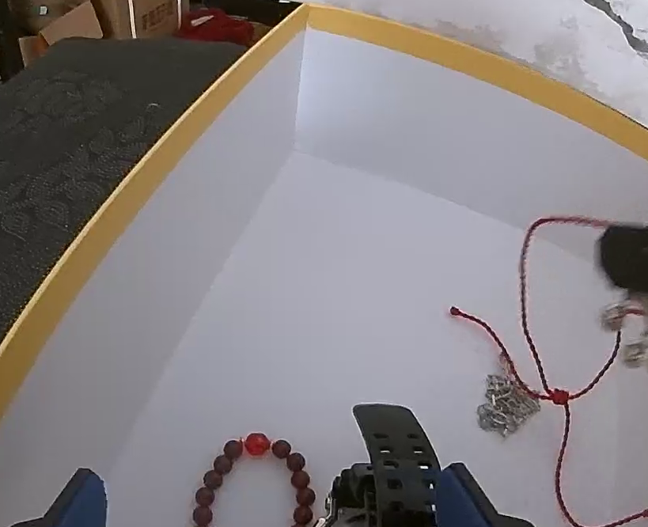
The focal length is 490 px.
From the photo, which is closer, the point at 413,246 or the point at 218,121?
the point at 218,121

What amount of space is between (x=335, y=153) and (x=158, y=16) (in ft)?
3.80

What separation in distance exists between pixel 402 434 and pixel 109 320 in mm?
102

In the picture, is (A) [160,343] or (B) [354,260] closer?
(A) [160,343]

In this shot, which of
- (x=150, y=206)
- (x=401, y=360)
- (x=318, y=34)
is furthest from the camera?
(x=318, y=34)

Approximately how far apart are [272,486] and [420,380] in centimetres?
8.8

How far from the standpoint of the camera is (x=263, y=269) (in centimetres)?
25.1

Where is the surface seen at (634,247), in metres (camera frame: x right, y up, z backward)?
(0.083, 0.008, -0.111)

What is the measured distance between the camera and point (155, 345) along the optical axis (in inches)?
7.36

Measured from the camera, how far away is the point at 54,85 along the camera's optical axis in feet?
1.16

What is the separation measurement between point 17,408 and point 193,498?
3.80 inches

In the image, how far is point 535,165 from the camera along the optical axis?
0.27m

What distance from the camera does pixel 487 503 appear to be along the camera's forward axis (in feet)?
0.29

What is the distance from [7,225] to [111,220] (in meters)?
0.18

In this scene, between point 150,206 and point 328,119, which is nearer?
point 150,206

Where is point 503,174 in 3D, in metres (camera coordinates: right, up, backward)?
(0.110, 0.057, -0.281)

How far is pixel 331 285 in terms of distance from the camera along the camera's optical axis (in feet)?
0.83

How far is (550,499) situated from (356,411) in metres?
0.12

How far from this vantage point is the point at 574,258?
0.30 metres

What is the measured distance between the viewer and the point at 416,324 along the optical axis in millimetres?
246

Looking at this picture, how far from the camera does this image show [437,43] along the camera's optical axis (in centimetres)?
23.8

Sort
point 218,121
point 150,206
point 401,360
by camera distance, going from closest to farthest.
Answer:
point 150,206
point 218,121
point 401,360

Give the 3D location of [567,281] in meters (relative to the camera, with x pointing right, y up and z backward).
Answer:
(0.158, -0.006, -0.287)
